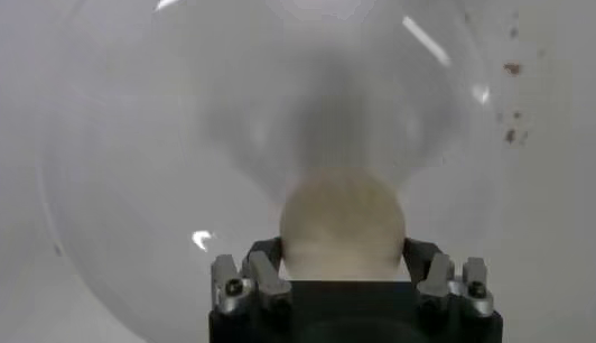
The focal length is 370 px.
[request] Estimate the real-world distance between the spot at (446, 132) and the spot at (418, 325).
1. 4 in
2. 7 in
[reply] 2. 7 in
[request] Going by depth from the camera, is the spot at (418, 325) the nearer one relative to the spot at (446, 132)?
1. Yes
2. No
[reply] 1. Yes
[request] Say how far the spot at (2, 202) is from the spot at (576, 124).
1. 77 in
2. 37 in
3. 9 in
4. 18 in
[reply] 4. 18 in
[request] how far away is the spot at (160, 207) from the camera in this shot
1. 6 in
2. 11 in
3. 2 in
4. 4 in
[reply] 2. 11 in
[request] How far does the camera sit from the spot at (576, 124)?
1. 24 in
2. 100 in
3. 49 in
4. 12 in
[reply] 4. 12 in
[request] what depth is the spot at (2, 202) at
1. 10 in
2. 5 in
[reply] 1. 10 in
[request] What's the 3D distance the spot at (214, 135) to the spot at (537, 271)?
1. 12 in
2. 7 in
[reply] 1. 12 in
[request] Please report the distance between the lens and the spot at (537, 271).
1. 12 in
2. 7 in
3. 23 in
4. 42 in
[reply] 1. 12 in
